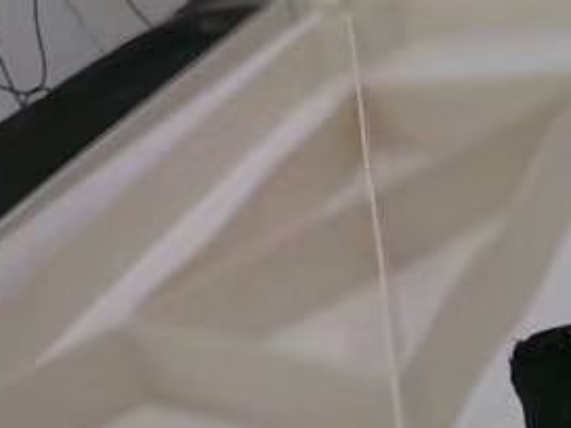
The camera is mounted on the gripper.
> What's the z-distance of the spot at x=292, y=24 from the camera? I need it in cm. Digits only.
54.1
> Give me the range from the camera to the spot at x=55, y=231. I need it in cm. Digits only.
38.1
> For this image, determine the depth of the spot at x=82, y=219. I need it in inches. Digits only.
15.3
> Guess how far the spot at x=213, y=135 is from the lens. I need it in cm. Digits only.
45.0
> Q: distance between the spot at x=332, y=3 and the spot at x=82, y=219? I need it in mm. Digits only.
236
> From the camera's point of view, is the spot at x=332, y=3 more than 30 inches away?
No.
